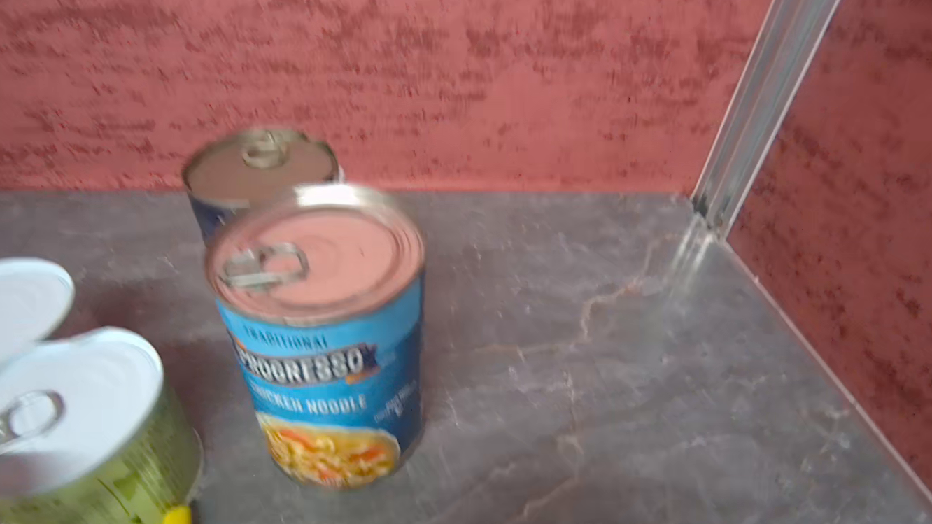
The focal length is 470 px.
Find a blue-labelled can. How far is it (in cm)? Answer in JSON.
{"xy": [314, 268], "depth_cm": 18.2}
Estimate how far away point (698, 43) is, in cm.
40.6
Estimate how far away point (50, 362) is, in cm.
20.4
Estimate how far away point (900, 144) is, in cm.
31.9
